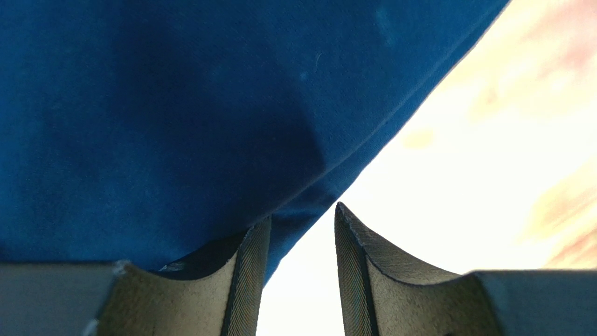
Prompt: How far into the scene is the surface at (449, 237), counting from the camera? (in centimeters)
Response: Depth: 20.7 centimeters.

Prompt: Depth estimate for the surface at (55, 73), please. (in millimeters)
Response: I'd say 98 millimeters.

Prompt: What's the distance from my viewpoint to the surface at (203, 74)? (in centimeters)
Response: 11.1 centimeters from the camera.

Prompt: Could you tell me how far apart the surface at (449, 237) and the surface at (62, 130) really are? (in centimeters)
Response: Around 22.0 centimeters, point to point.

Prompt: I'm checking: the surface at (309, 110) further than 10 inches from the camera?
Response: No.

